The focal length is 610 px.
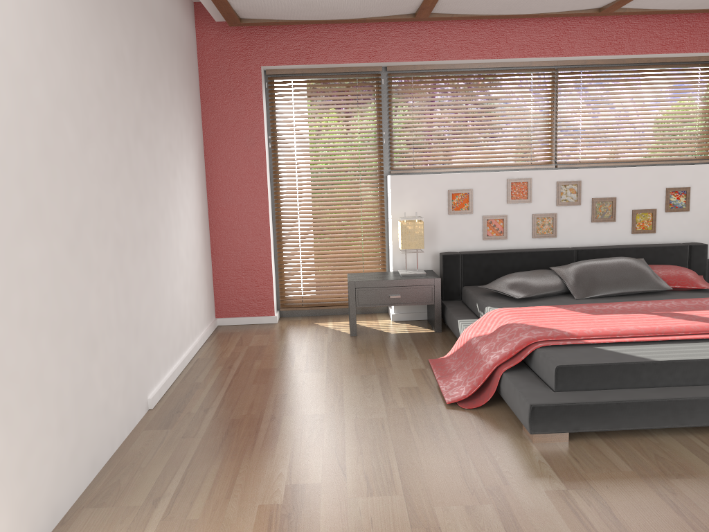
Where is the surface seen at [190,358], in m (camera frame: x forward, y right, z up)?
(4.18, -1.12, -0.63)

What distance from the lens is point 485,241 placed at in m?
5.06

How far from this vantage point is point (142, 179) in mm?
3357

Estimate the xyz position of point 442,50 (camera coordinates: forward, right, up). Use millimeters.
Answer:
(4929, 703, 1726)

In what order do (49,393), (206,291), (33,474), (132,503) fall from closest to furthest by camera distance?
(33,474)
(49,393)
(132,503)
(206,291)

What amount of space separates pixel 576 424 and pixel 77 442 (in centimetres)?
209

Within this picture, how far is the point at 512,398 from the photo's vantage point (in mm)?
2950

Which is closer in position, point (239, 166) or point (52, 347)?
point (52, 347)

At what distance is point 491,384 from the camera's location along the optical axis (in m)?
3.21

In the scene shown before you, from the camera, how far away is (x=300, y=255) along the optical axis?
533cm

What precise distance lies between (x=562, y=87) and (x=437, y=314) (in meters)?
2.23

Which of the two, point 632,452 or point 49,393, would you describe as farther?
point 632,452

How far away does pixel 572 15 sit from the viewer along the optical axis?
4.69 m

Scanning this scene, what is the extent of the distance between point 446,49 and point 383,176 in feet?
3.72

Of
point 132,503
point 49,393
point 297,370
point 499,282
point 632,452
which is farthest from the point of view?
point 499,282

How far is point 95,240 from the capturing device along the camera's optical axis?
2678 mm

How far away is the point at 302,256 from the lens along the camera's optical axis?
5.32m

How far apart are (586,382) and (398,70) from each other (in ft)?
10.5

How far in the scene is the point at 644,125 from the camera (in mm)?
5250

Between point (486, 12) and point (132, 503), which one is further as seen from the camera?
point (486, 12)

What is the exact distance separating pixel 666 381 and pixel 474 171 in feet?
9.21

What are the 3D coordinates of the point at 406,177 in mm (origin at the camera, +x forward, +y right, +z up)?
(4967, 417, 714)

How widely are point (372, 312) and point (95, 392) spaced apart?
309 centimetres
